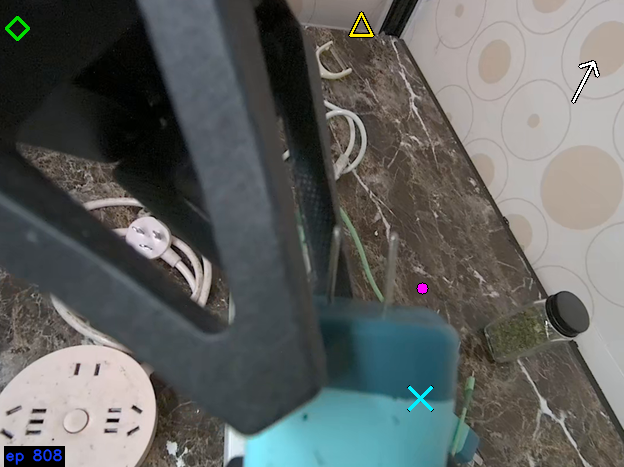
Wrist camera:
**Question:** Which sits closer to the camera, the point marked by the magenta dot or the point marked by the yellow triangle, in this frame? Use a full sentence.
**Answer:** Between the point marked by the magenta dot and the point marked by the yellow triangle, the one more in the foreground is the point marked by the magenta dot.

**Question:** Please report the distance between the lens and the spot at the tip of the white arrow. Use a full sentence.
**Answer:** The estimated depth of the spot at the tip of the white arrow from the camera is 471 mm.

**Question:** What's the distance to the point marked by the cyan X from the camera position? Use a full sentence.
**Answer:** From the lens, the point marked by the cyan X is about 73 mm away.

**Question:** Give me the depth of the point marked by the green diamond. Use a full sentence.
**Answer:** The scene depth at the point marked by the green diamond is 57 mm.

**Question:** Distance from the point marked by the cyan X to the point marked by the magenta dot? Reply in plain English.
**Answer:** Straight-line distance, the point marked by the magenta dot to the point marked by the cyan X: 404 mm.

